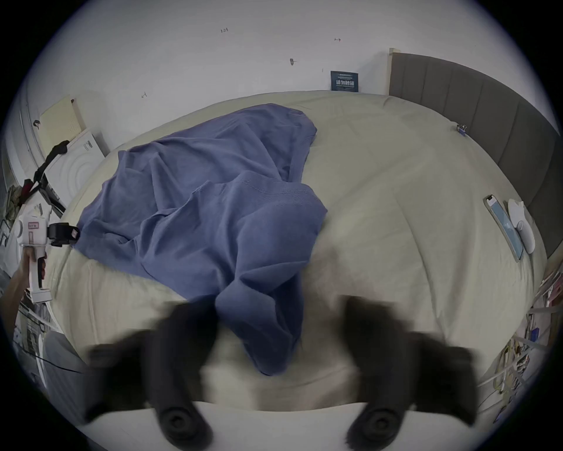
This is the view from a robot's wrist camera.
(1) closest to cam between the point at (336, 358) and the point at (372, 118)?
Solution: The point at (336, 358)
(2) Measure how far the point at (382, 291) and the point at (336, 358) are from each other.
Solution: ~2.5 in
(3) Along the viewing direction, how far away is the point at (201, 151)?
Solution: ~10.4 in
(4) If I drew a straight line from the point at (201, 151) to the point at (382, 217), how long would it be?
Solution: ~11.9 in
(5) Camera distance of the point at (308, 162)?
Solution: ~8.7 in
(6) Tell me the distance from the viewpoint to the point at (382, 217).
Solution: ~6.1 in
